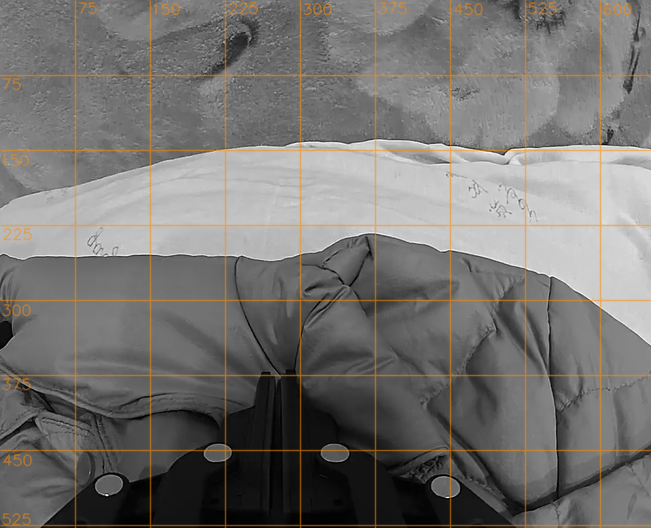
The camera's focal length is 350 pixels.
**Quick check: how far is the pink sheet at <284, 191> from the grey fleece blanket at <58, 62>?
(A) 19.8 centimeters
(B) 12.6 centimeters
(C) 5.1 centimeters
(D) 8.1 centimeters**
(A) 19.8 centimeters

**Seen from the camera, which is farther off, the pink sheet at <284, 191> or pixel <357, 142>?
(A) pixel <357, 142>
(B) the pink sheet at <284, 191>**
(A) pixel <357, 142>

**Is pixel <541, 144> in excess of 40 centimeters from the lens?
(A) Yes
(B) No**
(B) No

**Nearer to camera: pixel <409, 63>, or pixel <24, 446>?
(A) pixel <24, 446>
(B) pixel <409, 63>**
(A) pixel <24, 446>

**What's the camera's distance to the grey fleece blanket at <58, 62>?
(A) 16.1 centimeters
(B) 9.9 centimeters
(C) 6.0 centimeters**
(A) 16.1 centimeters

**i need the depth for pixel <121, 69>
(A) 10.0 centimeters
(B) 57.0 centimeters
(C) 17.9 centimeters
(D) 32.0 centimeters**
(C) 17.9 centimeters

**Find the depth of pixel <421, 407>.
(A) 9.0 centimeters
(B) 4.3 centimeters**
(A) 9.0 centimeters

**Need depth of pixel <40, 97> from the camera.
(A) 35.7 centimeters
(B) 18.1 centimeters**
(B) 18.1 centimeters

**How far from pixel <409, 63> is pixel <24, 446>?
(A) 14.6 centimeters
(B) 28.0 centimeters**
(B) 28.0 centimeters

